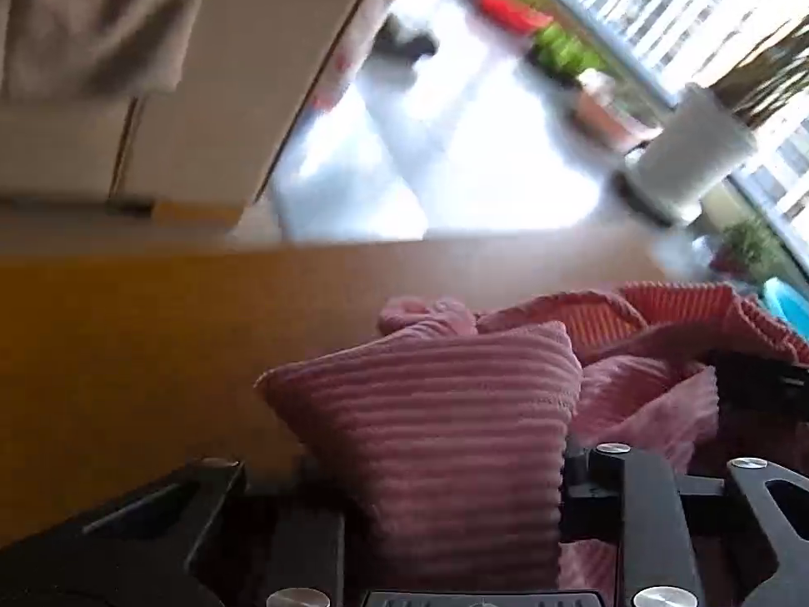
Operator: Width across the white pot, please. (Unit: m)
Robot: 0.25 m
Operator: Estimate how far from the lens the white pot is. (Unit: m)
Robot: 1.88 m
